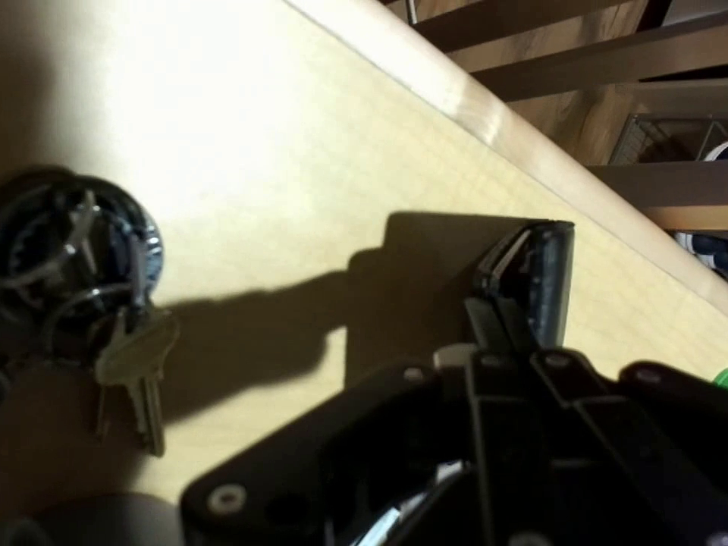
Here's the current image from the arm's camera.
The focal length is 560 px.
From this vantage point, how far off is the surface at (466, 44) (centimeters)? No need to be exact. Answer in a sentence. In camera coordinates, the surface at (466, 44) has a depth of 35 cm.
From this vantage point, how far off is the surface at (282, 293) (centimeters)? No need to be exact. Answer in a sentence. In camera coordinates, the surface at (282, 293) has a depth of 20 cm.
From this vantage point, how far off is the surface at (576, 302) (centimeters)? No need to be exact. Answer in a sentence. In camera coordinates, the surface at (576, 302) has a depth of 29 cm.
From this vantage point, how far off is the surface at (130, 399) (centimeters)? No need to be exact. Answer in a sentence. In camera coordinates, the surface at (130, 399) has a depth of 19 cm.
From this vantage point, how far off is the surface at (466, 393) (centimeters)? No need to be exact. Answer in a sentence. In camera coordinates, the surface at (466, 393) has a depth of 11 cm.
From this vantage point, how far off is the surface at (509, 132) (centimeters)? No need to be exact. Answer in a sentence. In camera coordinates, the surface at (509, 132) has a depth of 24 cm.
